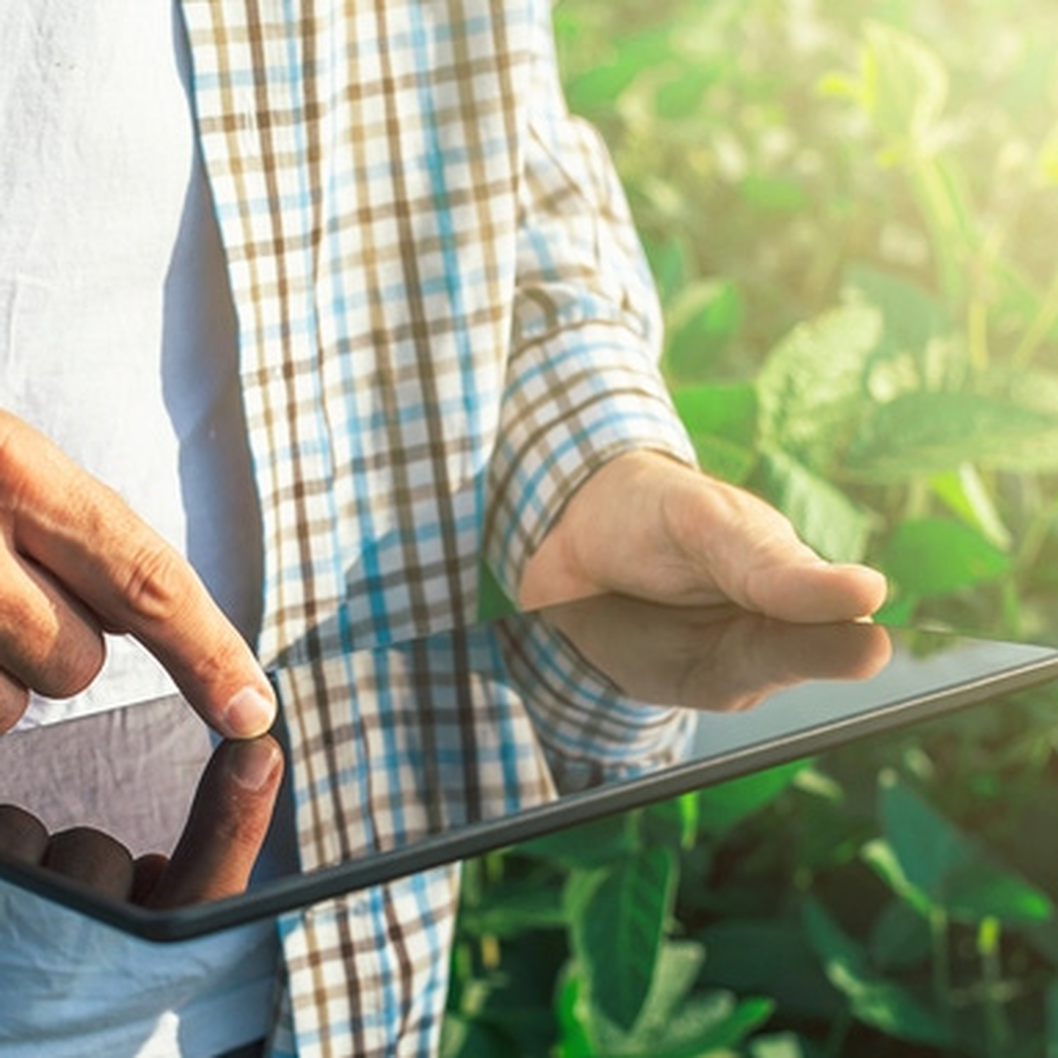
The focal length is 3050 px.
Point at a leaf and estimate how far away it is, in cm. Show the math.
Position in the image: (940, 436)
Edge pixels: (847, 450), (1056, 420)
Apparent size = sqrt((1056 - 847)^2 + (450 - 420)^2) = 211 px
Real size: about 5.6 cm
Depth = focal length * real size / apparent size = 3050 * 5.6 / 211 = 80.9 cm
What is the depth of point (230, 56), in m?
0.673
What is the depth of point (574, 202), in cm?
75.5
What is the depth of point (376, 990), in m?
0.719
